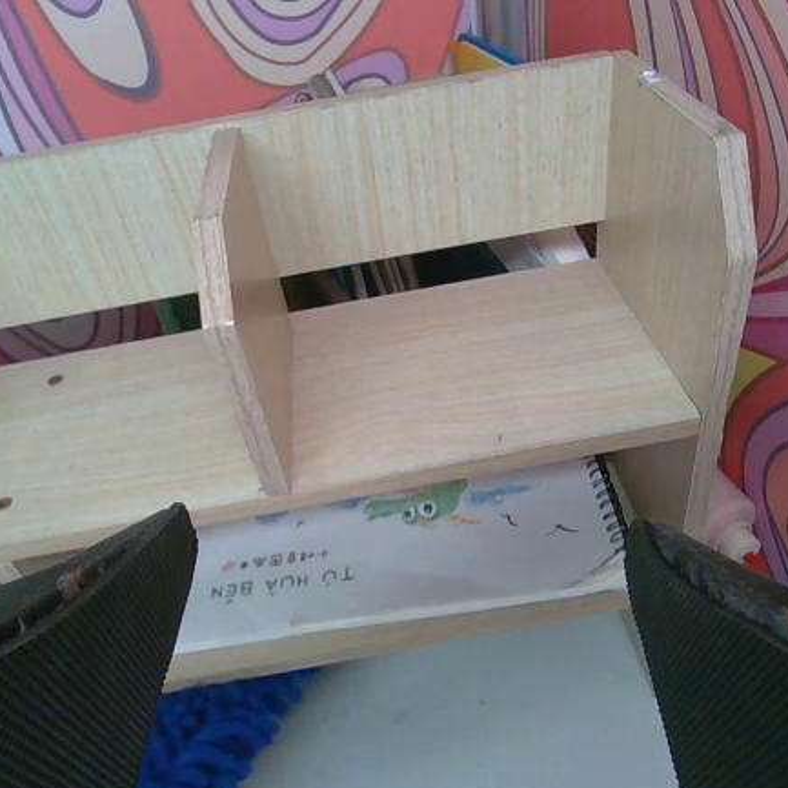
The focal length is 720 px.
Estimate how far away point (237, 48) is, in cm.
60.8
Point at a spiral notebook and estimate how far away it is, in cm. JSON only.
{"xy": [517, 537], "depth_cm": 41.3}
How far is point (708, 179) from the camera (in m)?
0.264
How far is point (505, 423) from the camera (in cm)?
32.4
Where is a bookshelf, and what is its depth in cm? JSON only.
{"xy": [270, 410], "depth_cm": 29.5}
